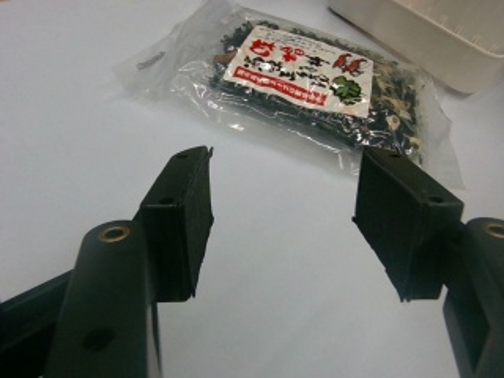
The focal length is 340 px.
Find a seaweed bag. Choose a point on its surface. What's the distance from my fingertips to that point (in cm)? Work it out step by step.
Where the fingertips would meet: pixel (278, 174), depth ≈ 10.8 cm
Seaweed bag: pixel (259, 68), depth ≈ 29.0 cm
Ahead = object depth − fingertip depth = 29.0 − 10.8 = 18.2 cm
Right of the fingertips ≈ -0.8 cm
Down from the fingertips ≈ -9.8 cm
Distance = √(ahead² + right² + down²) = √(18.2² + (-0.8)² + (-9.8)²) = 20.7 cm
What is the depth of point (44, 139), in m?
0.230
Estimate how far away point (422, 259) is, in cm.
8.3
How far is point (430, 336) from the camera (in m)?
0.199
